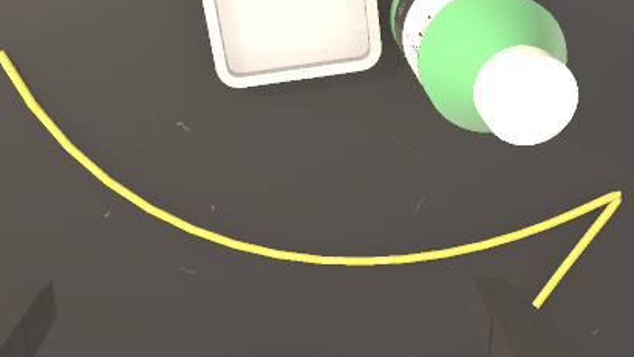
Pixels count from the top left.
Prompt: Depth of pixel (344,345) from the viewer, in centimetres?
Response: 43.0

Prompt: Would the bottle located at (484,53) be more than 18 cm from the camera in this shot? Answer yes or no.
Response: Yes

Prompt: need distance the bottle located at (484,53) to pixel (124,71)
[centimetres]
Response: 19.4

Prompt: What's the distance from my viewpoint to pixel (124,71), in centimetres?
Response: 35.2

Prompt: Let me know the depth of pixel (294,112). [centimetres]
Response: 36.5

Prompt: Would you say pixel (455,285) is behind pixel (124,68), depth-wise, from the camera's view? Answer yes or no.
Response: Yes

